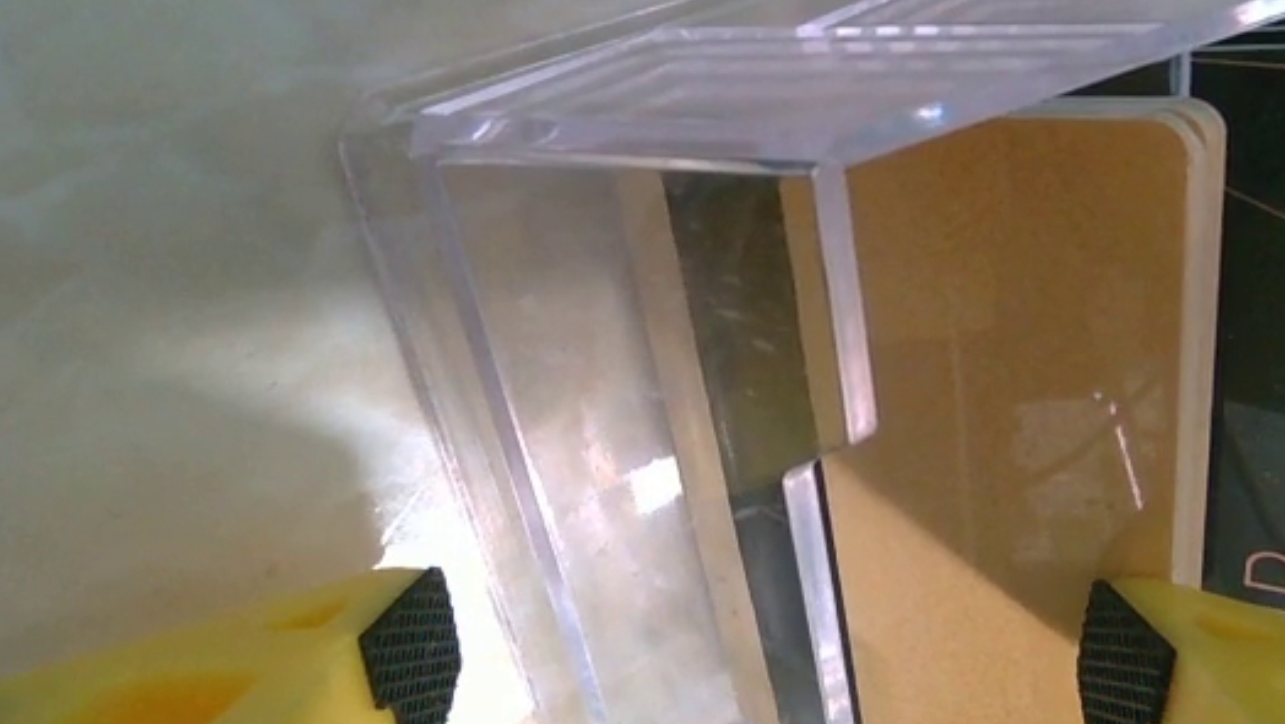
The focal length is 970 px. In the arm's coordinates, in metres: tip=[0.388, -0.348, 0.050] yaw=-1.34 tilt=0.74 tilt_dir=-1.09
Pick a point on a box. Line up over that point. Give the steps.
Box: pixel (609, 411)
Spot straight below the gripper: (596, 496)
Offset right in the picture ~ 0.002 m
Offset up in the picture ~ 0.010 m
Picture right, in the arm's axes = (cos(yaw), sin(yaw)) = (cos(-1.34), sin(-1.34)) = (0.229, -0.973)
Picture up, in the arm's axes = (-sin(yaw), cos(yaw)) = (0.973, 0.229)
Move = offset right * picture right + offset up * picture up = 0.002 * (0.229, -0.973) + 0.010 * (0.973, 0.229) = (0.010, 0.000) m
Goal = tip + move = (0.388, -0.348) + (0.010, 0.000) = (0.398, -0.348) m
Length of the move = sqrt(0.010**2 + 0.000**2) = 0.010 m
Lined up already (within 0.02 m)? 0.010 < 0.02, so yes
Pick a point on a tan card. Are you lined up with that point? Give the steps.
Tan card: pixel (1023, 411)
Spot straight below the gripper: (596, 496)
Offset right in the picture ~ 0.017 m
Offset up in the picture ~ 0.022 m
Picture right, in the arm's axes = (cos(yaw), sin(yaw)) = (cos(-1.34), sin(-1.34)) = (0.229, -0.973)
Picture up, in the arm's axes = (-sin(yaw), cos(yaw)) = (0.973, 0.229)
Move = offset right * picture right + offset up * picture up = 0.017 * (0.229, -0.973) + 0.022 * (0.973, 0.229) = (0.025, -0.012) m
Goal = tip + move = (0.388, -0.348) + (0.025, -0.012) = (0.413, -0.360) m
Length of the move = sqrt(0.025**2 + (-0.012)**2) = 0.028 m
Lined up (within 0.02 m)? 0.028 >= 0.02, so no
